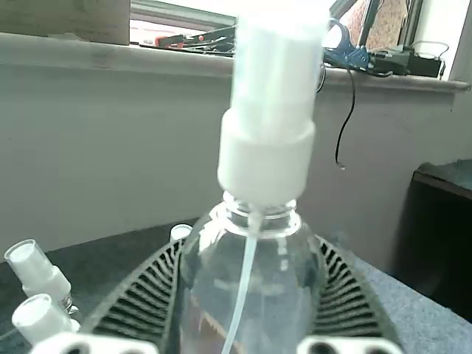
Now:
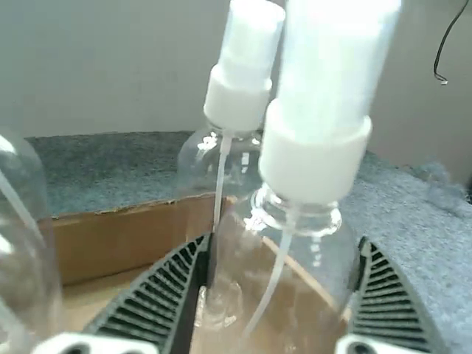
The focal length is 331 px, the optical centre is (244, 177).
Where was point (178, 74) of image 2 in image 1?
[148, 189]
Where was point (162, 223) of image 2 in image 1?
hidden
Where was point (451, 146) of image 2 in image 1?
[374, 196]
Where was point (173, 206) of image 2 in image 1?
hidden
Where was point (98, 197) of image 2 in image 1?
[101, 299]
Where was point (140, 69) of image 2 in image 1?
[120, 192]
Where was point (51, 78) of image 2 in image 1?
[56, 210]
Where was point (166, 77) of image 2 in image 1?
[139, 193]
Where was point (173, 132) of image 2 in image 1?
[147, 229]
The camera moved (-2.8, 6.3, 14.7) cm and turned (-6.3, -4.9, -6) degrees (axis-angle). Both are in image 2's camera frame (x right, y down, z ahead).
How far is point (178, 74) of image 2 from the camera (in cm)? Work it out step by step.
In image 1: (148, 189)
Lens distortion: small
Corrected for the turn = (148, 189) rotated by (6.3, 4.9, 6) degrees = (179, 144)
Disparity in y = 144 - 74 = 70 px
Pixels from centre = 144 - 177 = -33 px
Depth = (focal length * move down - pixels from centre * move ahead) / disparity = (331 * 6.3 - (-33) * 14.7) / 70 = (2085.3 - (-485.1)) / 70 = 2570.4 / 70 = 36.7 cm
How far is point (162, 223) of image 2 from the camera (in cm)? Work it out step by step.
In image 1: hidden, so can't triangulate
Depth by eye ~ 18.7 cm
